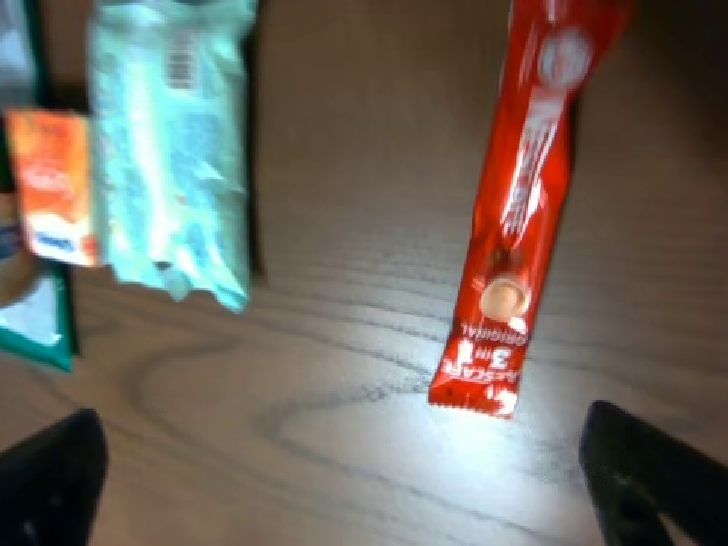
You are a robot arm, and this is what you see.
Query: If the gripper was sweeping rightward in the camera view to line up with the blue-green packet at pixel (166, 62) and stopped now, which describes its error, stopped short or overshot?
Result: overshot
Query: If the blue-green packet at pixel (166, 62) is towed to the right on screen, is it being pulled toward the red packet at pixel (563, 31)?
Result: yes
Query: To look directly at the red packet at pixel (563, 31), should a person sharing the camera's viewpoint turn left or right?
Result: right
